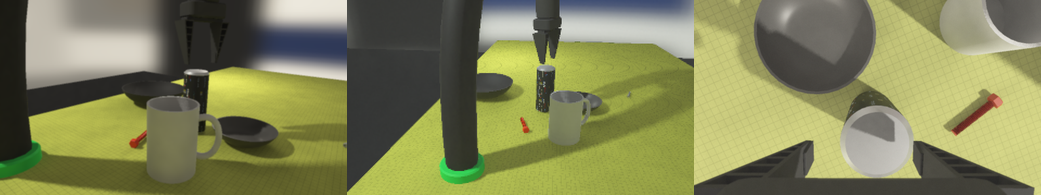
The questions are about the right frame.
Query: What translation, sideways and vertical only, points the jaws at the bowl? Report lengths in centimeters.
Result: left: 5.6 cm, up: 7.6 cm
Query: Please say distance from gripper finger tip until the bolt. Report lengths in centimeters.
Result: about 19.3 cm
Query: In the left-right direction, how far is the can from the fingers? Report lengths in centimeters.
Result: right: 0.9 cm
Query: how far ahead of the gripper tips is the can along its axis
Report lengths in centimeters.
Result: about 1.5 cm
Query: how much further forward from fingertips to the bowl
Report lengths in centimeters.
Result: about 14.9 cm
